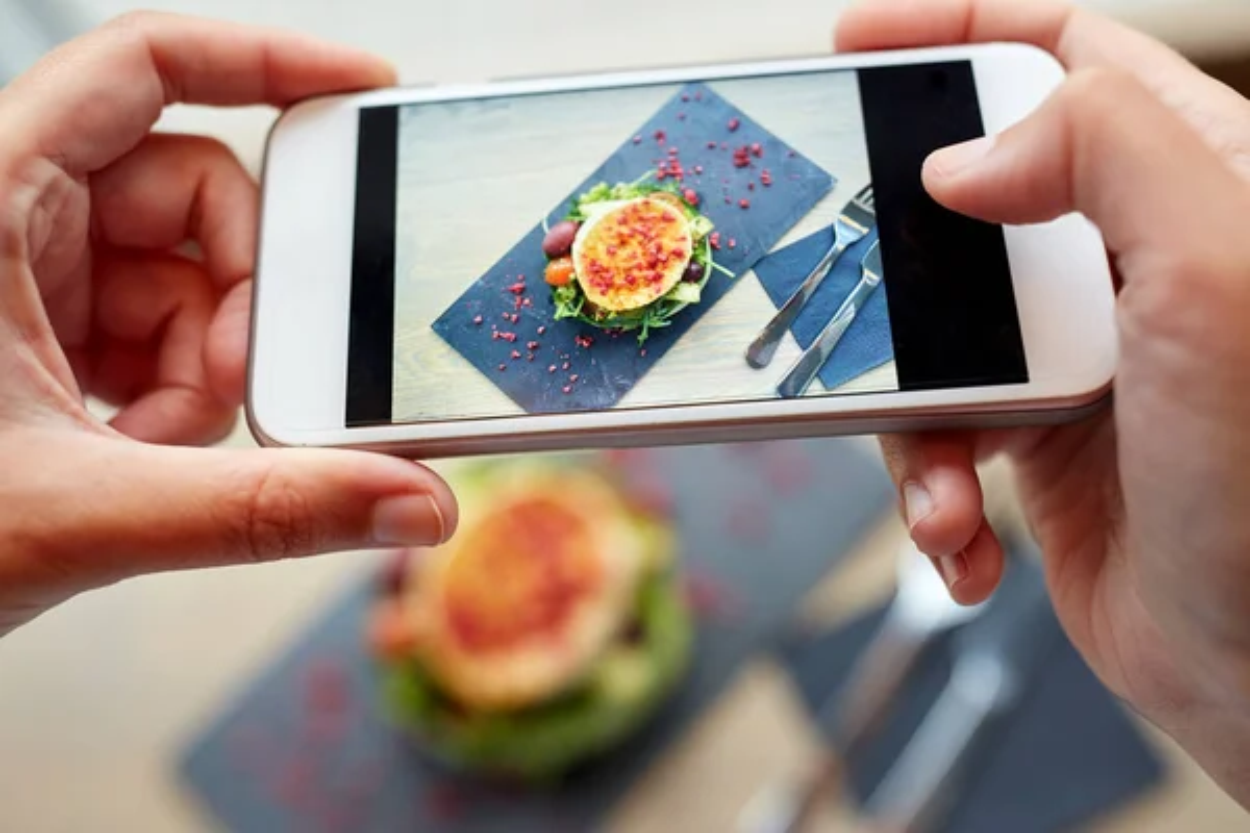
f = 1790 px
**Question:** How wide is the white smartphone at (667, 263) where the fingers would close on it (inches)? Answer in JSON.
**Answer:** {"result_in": 2.1}

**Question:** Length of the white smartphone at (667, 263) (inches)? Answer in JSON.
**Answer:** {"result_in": 4.8}

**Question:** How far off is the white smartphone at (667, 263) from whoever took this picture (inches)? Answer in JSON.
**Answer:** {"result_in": 10.2}

